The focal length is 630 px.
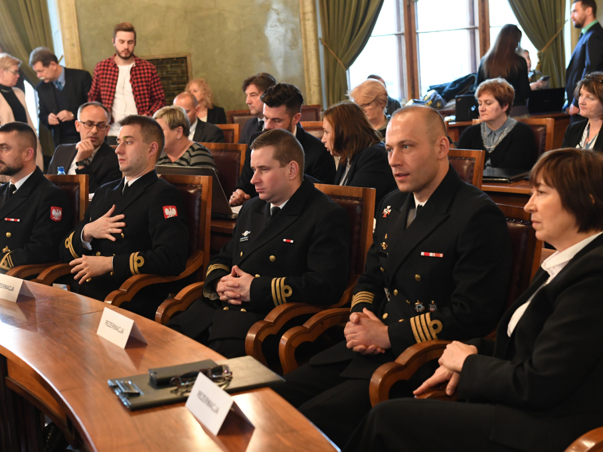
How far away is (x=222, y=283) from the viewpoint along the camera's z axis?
2.41m

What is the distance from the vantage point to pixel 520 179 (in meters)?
3.54

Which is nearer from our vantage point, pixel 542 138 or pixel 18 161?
pixel 18 161

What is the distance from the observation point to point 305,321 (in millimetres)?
2381

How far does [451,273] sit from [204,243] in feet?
4.61

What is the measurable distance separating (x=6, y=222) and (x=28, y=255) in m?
0.31

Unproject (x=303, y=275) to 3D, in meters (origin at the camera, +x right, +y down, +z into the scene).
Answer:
(0.01, 0.18, 2.31)

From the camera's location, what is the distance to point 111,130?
6.06 m

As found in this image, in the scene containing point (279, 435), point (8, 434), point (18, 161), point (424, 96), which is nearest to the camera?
point (279, 435)

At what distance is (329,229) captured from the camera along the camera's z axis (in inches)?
92.9

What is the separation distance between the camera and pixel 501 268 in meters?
1.86

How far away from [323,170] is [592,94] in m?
1.69

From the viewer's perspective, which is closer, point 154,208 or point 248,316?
point 248,316

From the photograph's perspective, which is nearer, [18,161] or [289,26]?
[18,161]

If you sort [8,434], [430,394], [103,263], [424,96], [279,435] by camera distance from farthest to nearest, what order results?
[424,96] > [103,263] > [8,434] > [430,394] > [279,435]

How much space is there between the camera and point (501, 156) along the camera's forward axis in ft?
13.9

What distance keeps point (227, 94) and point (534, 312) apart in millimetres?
6947

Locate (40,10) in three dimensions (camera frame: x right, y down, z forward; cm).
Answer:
(-327, -270, 780)

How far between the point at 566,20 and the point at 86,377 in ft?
25.6

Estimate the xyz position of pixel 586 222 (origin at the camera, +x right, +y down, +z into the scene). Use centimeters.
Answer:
(65, -1, 143)

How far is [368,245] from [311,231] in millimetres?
271

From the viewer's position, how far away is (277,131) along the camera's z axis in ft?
8.29

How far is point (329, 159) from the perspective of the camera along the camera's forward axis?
3.73 m
